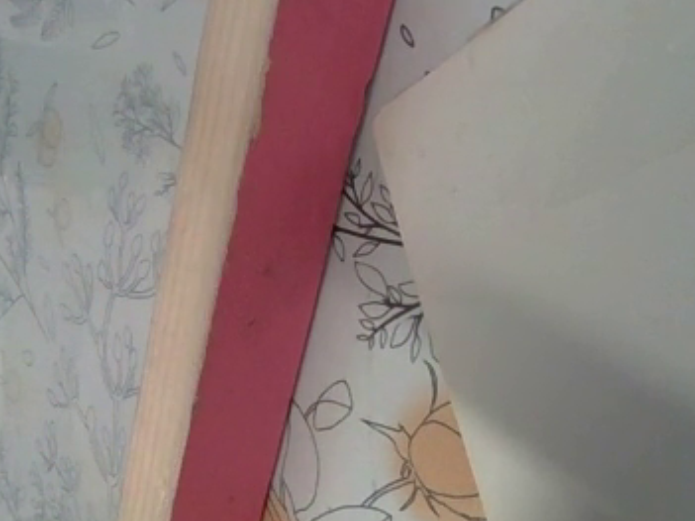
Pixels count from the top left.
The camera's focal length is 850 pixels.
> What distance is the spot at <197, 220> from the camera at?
4.6 inches
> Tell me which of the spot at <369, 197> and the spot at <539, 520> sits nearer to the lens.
the spot at <539, 520>
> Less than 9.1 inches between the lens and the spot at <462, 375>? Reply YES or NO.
YES
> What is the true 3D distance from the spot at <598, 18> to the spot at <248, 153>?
1.7 inches
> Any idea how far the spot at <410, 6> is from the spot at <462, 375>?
1.9 inches
